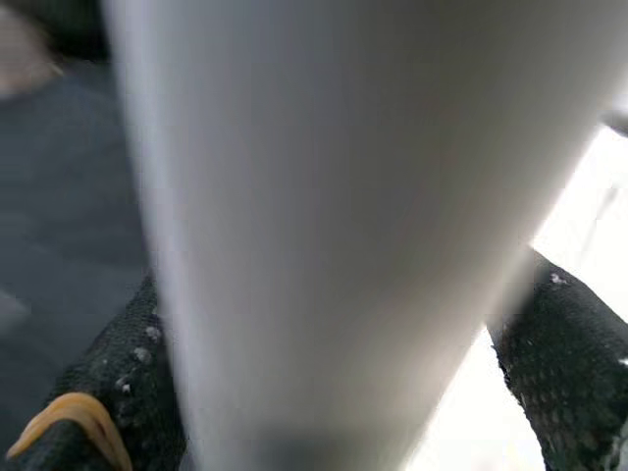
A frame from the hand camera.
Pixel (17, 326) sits twenty-six centimetres from the camera.
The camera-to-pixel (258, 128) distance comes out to four centimetres.
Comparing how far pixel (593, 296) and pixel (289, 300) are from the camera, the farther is pixel (593, 296).
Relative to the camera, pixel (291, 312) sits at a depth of five centimetres.
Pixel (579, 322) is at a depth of six centimetres.
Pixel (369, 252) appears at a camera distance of four centimetres.
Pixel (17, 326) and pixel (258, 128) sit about thirty centimetres from each other.
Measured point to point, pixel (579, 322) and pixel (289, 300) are five centimetres apart.
